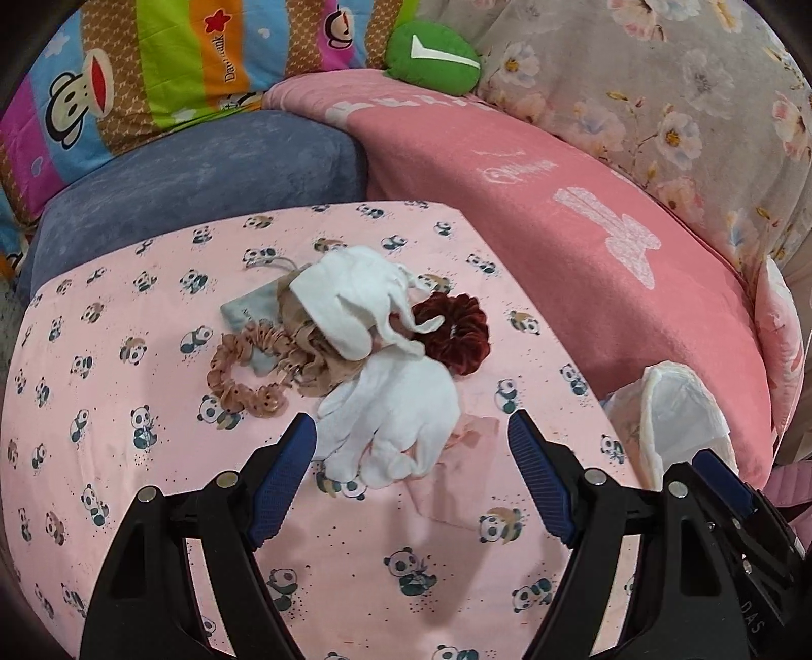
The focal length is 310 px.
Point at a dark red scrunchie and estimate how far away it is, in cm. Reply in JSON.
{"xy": [458, 344], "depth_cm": 23.2}
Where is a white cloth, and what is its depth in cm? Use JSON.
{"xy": [401, 402], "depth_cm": 19.7}
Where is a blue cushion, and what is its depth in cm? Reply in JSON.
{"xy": [258, 161], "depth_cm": 44.4}
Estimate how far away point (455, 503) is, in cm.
18.8
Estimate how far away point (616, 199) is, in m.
0.545
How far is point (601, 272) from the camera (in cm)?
36.0
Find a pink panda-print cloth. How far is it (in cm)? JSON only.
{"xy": [401, 571], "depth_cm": 15.4}
